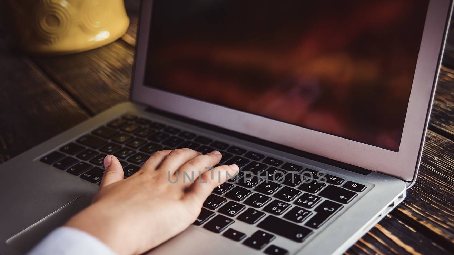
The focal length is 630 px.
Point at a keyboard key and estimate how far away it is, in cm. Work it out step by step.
Pixel: (285, 228)
Endpoints: (259, 222), (310, 235)
Apparent size = √((310 − 259)² + (235 − 222)²) = 53 px
True size ≈ 4.0 cm
Distance = focal length × true size ÷ apparent size = 630 × 4.0 ÷ 53 = 47.5 cm
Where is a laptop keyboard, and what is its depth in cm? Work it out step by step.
Pixel: (232, 200)
Endpoints: (61, 146), (335, 213)
Apparent size = √((335 − 61)² + (213 − 146)²) = 282 px
True size ≈ 23.8 cm
Distance = focal length × true size ÷ apparent size = 630 × 23.8 ÷ 282 = 53.2 cm
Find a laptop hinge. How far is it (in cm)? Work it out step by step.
Pixel: (262, 141)
Endpoints: (146, 110), (369, 172)
Apparent size = √((369 − 146)² + (172 − 110)²) = 231 px
True size ≈ 21.5 cm
Distance = focal length × true size ÷ apparent size = 630 × 21.5 ÷ 231 = 58.6 cm
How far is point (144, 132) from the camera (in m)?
0.64
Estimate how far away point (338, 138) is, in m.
0.54
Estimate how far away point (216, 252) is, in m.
0.47
